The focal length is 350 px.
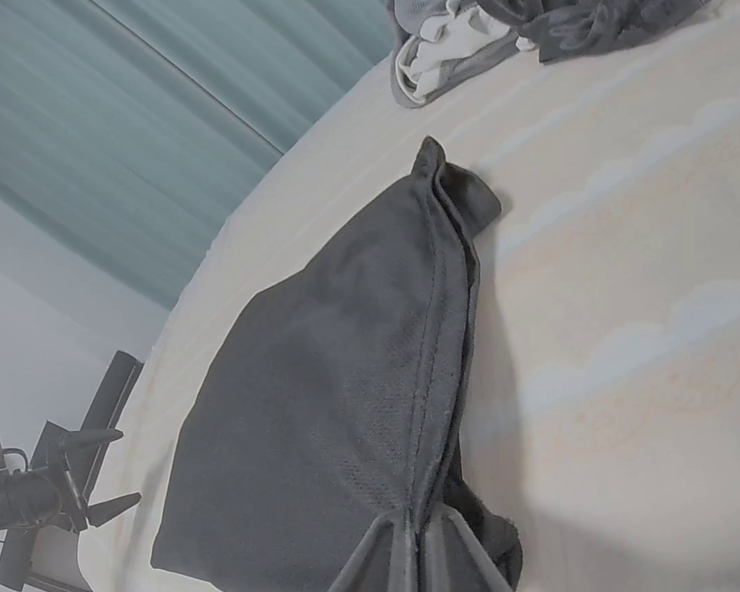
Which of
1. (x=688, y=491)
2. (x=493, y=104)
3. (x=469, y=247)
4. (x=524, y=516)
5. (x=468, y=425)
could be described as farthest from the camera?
(x=493, y=104)

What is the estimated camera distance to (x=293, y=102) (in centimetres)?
145.9

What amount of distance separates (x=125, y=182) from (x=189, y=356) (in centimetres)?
169.9

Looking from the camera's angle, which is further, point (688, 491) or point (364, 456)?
point (364, 456)

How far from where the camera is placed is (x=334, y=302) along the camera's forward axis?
198mm

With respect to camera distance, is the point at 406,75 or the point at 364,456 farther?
the point at 406,75

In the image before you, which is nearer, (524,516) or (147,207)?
(524,516)

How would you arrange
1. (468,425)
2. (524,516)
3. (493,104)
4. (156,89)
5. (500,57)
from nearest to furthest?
(524,516) < (468,425) < (493,104) < (500,57) < (156,89)

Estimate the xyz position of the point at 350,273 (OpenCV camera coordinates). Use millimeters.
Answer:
(-11, -12, 199)

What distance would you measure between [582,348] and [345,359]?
10.1 cm

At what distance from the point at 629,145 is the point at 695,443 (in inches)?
4.94

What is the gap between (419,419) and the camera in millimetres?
112

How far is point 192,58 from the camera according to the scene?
1.317 m

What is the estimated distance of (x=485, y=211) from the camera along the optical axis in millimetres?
159

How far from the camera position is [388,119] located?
1.462 ft

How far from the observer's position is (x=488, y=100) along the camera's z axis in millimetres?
254

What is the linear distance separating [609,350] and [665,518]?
0.049m

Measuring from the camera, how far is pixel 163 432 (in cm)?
43.6

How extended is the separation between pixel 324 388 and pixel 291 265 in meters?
0.233

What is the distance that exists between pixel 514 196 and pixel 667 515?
0.147 m

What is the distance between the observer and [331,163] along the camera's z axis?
0.534 metres

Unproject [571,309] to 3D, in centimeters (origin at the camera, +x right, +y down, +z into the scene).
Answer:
(6.7, 0.4, 10.7)

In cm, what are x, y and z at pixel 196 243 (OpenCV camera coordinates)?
(-101.1, -31.3, 198.5)
